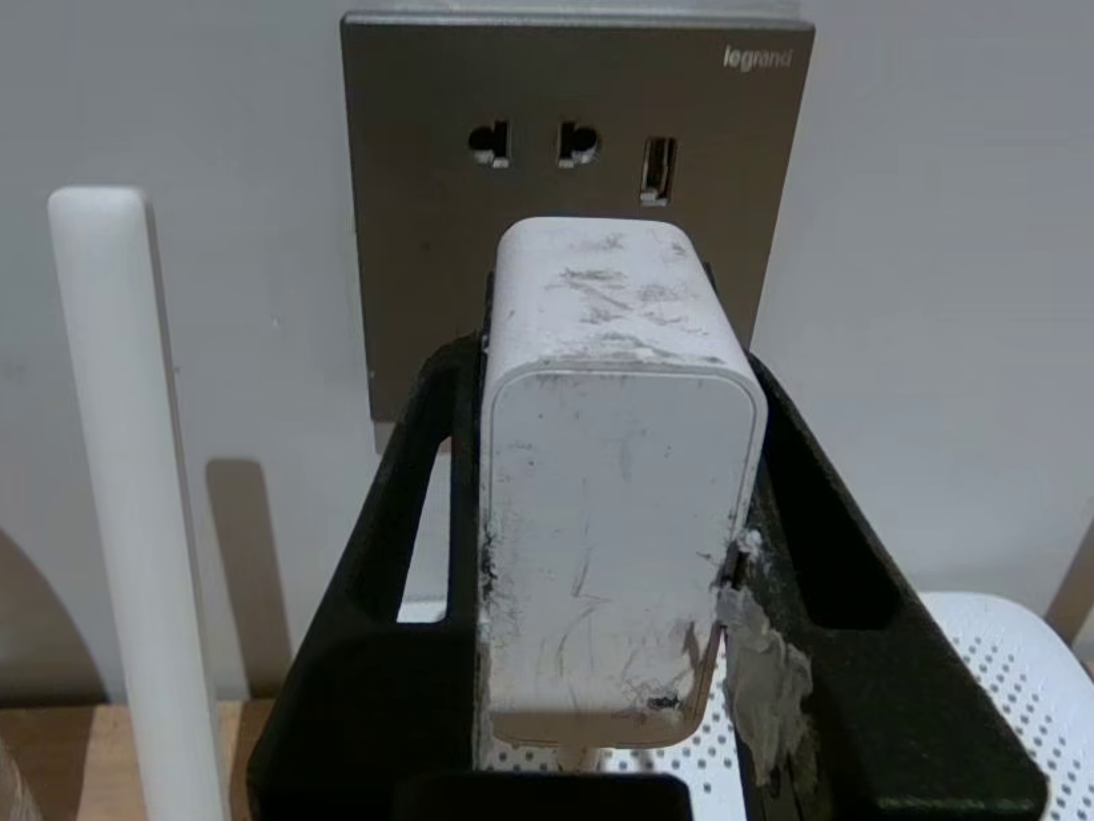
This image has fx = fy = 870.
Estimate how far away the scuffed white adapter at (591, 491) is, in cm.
9.2
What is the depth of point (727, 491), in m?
0.092
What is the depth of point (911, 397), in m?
0.223
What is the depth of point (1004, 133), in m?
0.189
